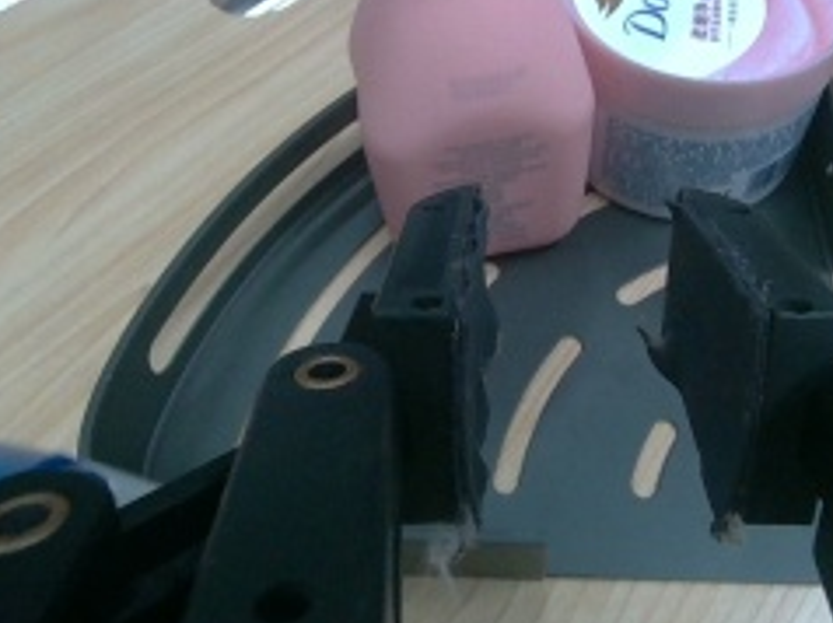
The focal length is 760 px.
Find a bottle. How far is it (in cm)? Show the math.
Pixel: (463, 47)
Edges: (352, 43), (564, 13)
Size in the image = sqrt((564 - 352)**2 + (43 - 13)**2) = 214 px
Real size ~ 5.9 cm
Distance = focal length * real size / size in the image = 760 * 5.9 / 214 = 21.0 cm
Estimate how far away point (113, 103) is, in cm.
32.6
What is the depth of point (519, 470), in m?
0.228
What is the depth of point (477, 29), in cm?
19.5
